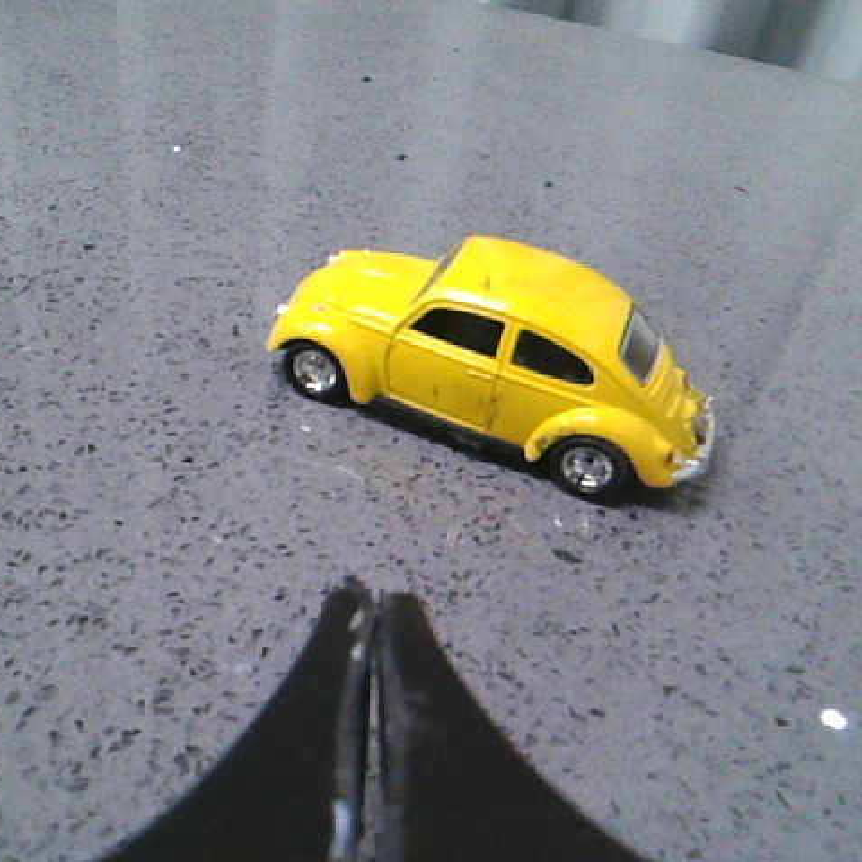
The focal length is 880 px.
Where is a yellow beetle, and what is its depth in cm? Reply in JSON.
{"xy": [501, 340], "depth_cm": 19.5}
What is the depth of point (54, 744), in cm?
14.0
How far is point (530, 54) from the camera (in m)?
0.498
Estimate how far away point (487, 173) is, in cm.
35.3
